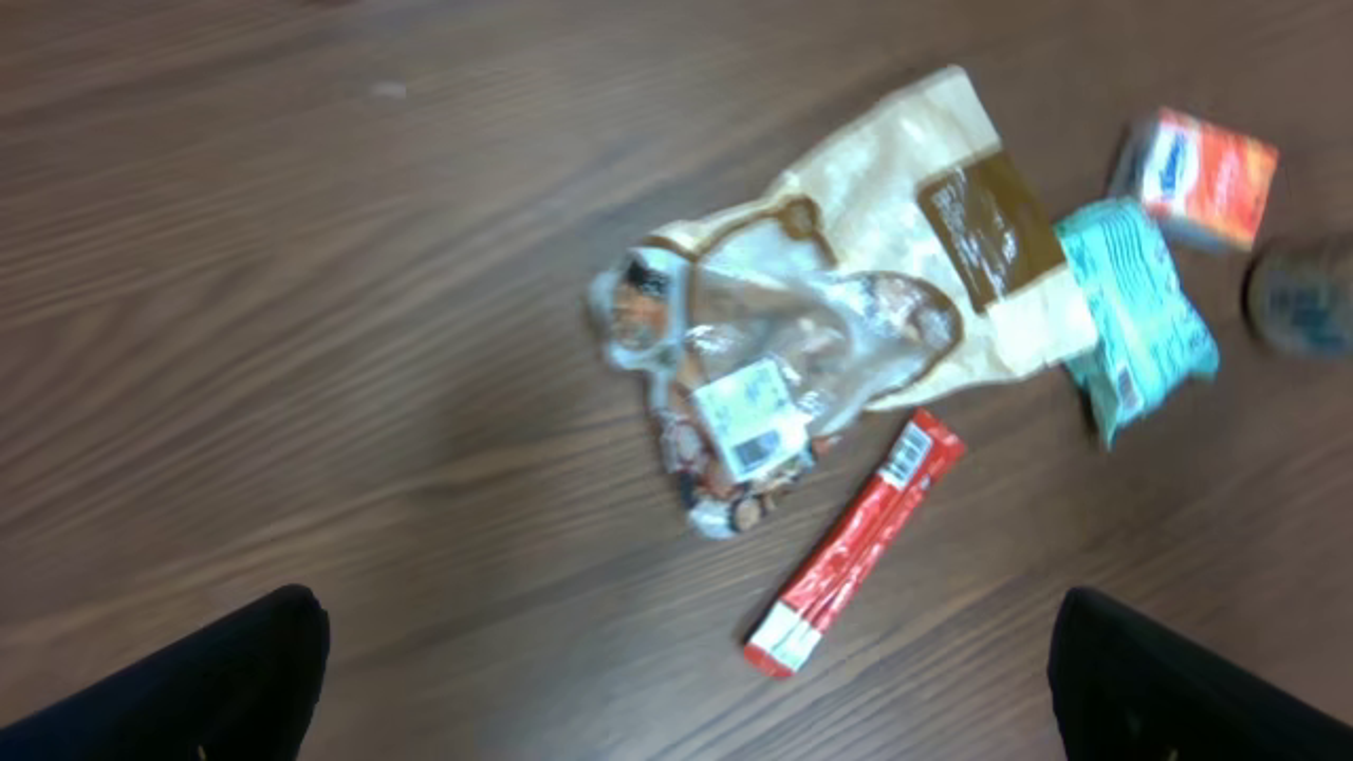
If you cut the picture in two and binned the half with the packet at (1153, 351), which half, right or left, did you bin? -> right
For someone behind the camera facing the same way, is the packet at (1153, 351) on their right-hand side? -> yes
